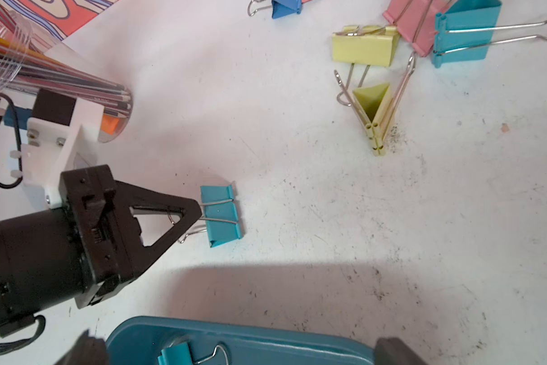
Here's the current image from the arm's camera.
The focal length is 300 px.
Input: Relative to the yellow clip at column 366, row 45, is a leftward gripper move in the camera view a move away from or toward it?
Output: away from
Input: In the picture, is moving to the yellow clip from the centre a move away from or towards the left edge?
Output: away from
